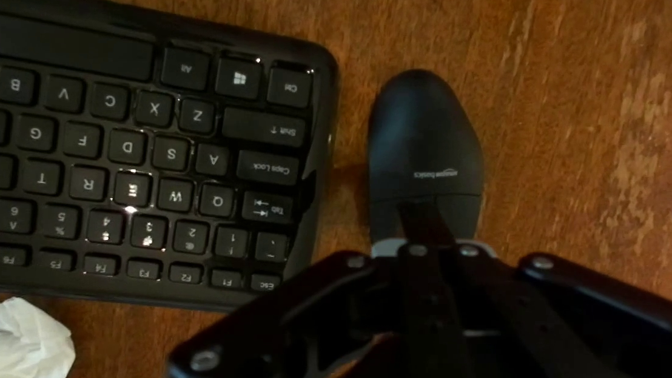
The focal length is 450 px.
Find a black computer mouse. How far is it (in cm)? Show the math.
Pixel: (424, 135)
Endpoints: (368, 158), (483, 154)
Apparent size = sqrt((483 - 368)^2 + (158 - 154)^2) = 115 px
Actual size: about 5.8 cm
Depth = focal length * actual size / apparent size = 450 * 5.8 / 115 = 22.7 cm
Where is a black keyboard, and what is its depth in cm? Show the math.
Pixel: (119, 147)
Endpoints: (115, 299), (142, 9)
Apparent size = sqrt((142 - 115)^2 + (299 - 9)^2) = 291 px
Actual size: about 13.4 cm
Depth = focal length * actual size / apparent size = 450 * 13.4 / 291 = 20.7 cm
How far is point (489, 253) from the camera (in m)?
0.13
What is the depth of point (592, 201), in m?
0.26
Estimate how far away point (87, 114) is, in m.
0.20
